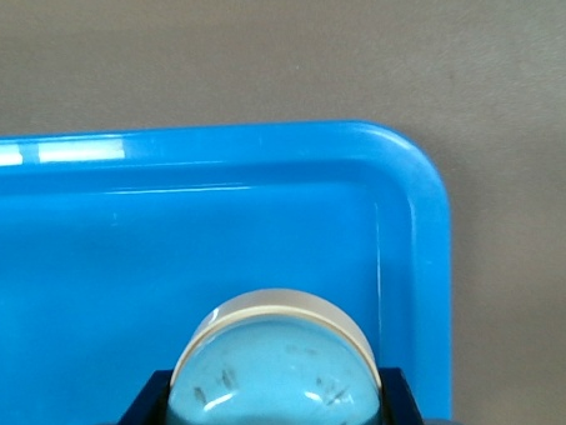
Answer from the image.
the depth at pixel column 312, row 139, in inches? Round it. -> 7 inches
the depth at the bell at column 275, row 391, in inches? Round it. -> 4 inches
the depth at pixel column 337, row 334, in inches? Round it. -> 5 inches
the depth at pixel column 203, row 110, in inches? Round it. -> 8 inches
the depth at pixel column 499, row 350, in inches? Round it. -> 8 inches
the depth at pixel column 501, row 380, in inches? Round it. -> 8 inches
